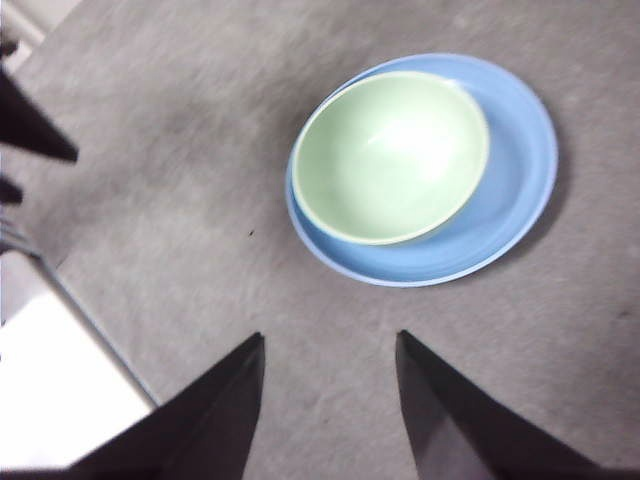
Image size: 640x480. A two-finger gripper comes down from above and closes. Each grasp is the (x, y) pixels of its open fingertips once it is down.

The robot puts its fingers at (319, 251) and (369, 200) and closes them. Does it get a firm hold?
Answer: Yes

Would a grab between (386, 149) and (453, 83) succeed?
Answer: Yes

